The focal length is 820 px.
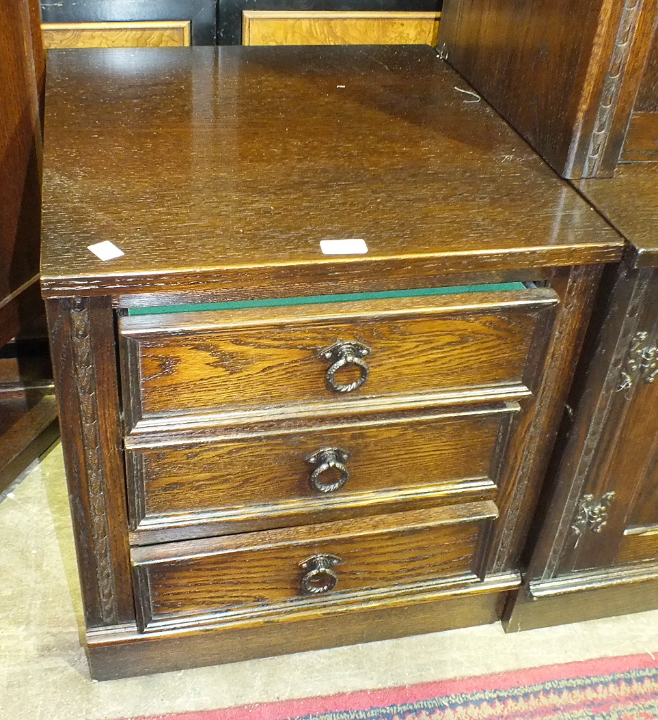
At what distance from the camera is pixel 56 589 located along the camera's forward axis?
4.35 ft

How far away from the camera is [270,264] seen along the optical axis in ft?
2.74

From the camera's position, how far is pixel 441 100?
123cm

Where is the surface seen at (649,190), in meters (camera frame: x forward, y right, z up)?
(1.01, 0.39, 0.21)

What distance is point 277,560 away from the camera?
3.65ft

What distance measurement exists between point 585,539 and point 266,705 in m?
0.52

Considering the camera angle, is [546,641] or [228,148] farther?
[546,641]

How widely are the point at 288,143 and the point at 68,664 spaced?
0.82 m

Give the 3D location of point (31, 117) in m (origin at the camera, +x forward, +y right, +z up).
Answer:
(1.27, -0.46, 0.38)

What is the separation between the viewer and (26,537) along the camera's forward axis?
141cm

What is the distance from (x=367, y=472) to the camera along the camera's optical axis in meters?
1.06

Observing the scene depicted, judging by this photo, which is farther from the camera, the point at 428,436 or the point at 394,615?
the point at 394,615

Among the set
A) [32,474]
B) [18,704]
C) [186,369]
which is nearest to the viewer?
[186,369]

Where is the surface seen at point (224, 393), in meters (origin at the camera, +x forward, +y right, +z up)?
(0.93, -0.12, -0.04)

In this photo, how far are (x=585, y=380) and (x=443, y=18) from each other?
0.70m

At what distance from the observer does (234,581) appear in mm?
1120

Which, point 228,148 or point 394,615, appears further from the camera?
point 394,615

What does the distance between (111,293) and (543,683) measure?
885 mm

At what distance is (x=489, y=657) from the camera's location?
127 centimetres

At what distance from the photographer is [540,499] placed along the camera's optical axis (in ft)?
3.79

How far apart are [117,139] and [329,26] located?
552mm

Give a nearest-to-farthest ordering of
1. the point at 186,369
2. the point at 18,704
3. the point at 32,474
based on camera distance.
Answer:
the point at 186,369 < the point at 18,704 < the point at 32,474

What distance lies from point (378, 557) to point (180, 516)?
30cm
